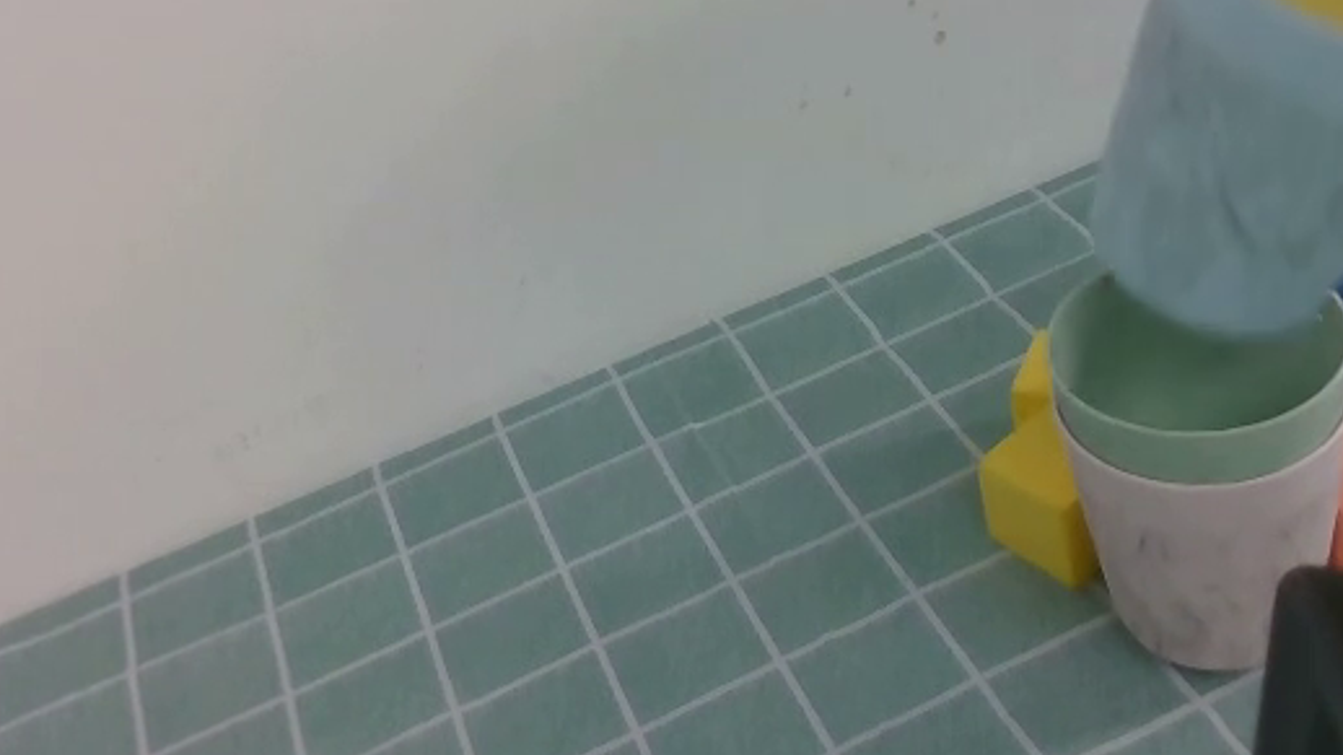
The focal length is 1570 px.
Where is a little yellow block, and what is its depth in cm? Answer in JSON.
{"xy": [1033, 509], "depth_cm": 49.6}
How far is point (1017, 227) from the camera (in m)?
0.683
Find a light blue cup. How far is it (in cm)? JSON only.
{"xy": [1276, 136], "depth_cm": 35.2}
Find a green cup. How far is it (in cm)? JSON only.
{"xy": [1165, 400], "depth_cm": 47.0}
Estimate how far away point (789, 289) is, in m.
0.679
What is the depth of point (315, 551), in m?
0.600
